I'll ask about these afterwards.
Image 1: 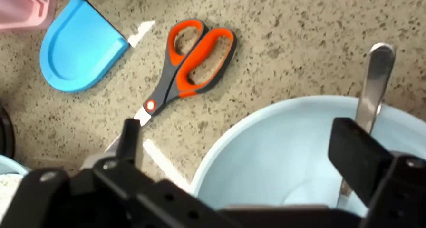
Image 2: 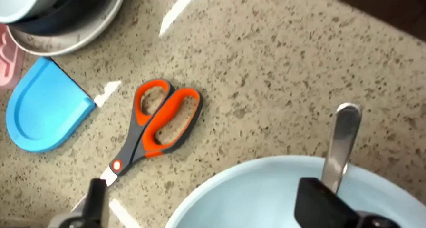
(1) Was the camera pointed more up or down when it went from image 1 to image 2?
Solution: up
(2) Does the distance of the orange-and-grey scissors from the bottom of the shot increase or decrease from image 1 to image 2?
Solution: decrease
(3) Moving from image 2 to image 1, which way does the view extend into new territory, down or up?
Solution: down
